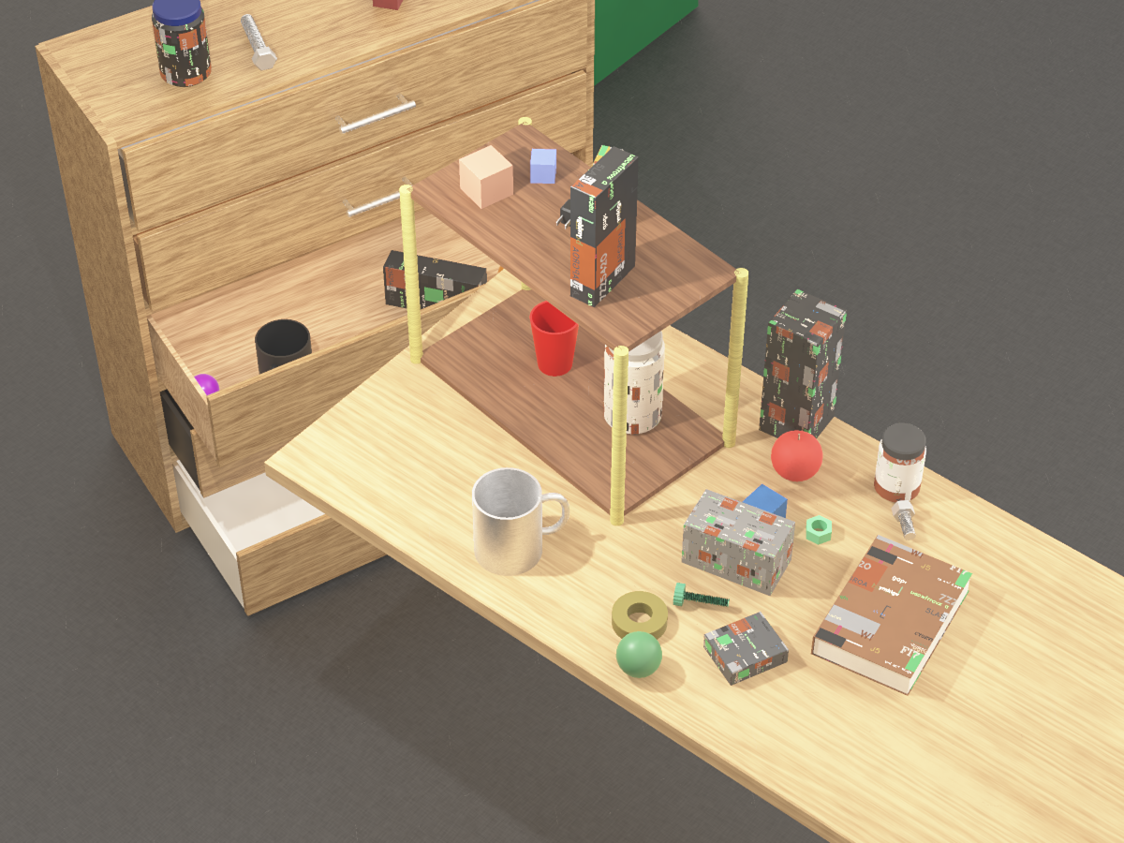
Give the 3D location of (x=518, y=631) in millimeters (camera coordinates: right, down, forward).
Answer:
(-55, 264, 2963)

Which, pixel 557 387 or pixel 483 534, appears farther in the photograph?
pixel 557 387

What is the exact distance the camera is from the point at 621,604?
2.954 m

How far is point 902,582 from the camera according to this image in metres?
2.959

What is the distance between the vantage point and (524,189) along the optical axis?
3.059 meters

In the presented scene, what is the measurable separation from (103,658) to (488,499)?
1.071 meters

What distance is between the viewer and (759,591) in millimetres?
2991

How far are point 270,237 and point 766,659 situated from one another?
1.201m

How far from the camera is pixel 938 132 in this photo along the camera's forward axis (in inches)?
187.11

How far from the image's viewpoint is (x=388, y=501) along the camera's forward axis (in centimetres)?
309.9

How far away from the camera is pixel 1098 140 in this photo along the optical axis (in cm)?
473.5

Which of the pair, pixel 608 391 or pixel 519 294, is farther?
pixel 519 294

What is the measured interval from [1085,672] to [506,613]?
719 mm

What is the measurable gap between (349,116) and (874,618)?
1.211m

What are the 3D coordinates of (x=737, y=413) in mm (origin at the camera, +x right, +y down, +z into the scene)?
(233, -11, 3128)

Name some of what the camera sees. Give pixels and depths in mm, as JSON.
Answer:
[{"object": "ball", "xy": [639, 654], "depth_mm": 2859}, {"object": "box", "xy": [737, 541], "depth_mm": 2952}]

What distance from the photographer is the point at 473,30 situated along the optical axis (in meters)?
3.621

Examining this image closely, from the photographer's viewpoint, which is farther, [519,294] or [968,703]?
[519,294]
